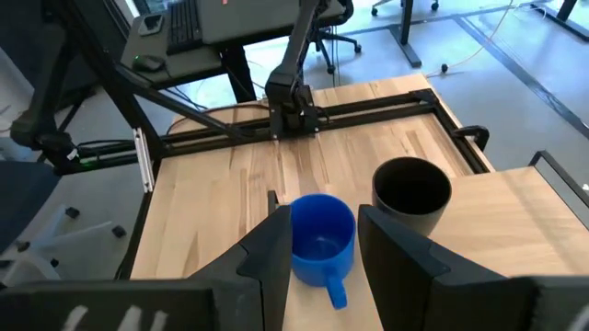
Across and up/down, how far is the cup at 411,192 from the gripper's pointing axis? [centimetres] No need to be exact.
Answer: Go 12 cm to the right and 9 cm down.
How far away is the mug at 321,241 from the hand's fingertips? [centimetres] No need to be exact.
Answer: Something like 30 cm.
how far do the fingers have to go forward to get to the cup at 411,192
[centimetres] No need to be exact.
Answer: 21 cm along the approach axis.
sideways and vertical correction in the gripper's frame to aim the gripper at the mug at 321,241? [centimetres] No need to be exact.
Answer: Aligning the claw with the mug at 321,241 in the gripper's own frame takes 2 cm to the right and 18 cm down.
